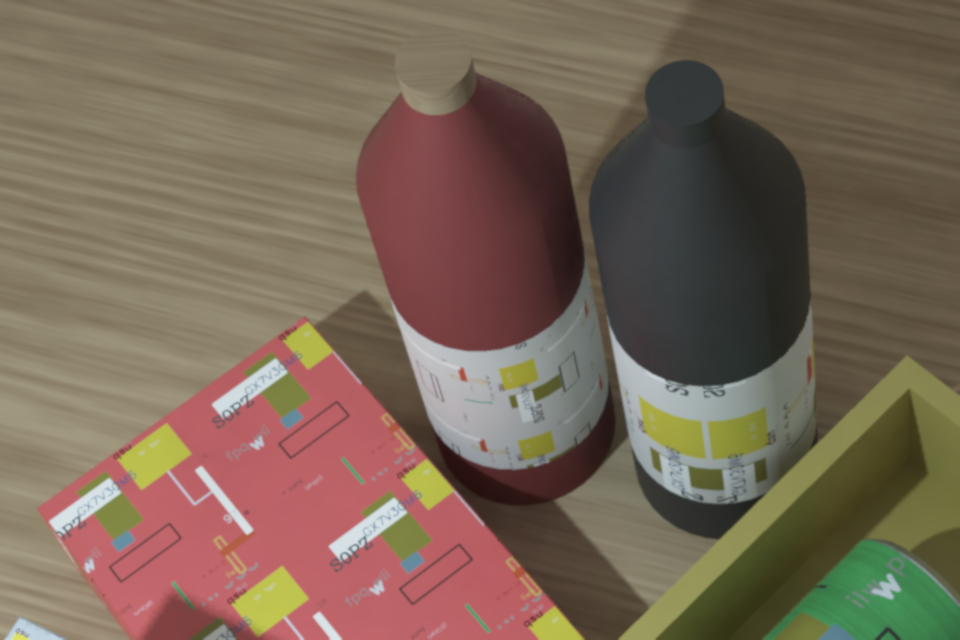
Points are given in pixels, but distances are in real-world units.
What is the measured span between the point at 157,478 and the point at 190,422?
0.104 ft

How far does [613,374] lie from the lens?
4.319 feet

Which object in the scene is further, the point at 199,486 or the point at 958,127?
the point at 958,127

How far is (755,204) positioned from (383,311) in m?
0.340

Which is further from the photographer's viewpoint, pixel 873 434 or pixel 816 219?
pixel 816 219

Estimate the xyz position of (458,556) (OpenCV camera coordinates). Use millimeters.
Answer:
(-10, 107, 1213)

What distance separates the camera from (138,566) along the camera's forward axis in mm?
1232

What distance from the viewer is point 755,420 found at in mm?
1166

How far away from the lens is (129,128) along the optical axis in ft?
4.682

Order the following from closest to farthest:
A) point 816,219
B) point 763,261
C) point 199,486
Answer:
1. point 763,261
2. point 199,486
3. point 816,219

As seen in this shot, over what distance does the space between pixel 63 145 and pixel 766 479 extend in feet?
1.447

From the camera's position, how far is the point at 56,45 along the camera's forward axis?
1461mm

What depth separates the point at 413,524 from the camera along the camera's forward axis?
122.4cm

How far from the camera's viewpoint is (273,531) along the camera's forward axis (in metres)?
1.232

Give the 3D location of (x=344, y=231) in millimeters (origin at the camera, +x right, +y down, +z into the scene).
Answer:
(-70, -45, 1378)

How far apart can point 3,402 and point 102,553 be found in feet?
0.490

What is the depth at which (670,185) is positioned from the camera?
40.94 inches
